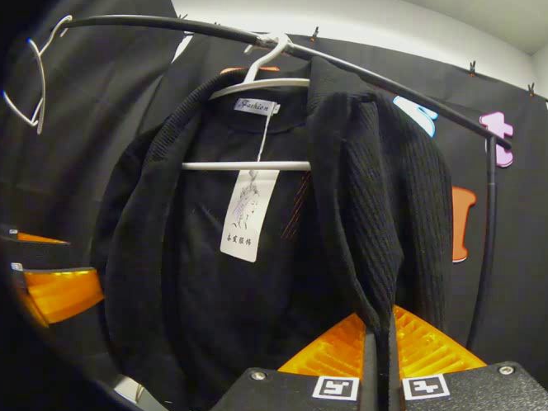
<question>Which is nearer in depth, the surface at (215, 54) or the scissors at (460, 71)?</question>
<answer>This photo doesn't show any scissors.</answer>
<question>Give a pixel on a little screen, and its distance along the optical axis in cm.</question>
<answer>I can't see the little screen here.</answer>
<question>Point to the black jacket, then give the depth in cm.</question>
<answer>(373, 208), 12.8 cm</answer>
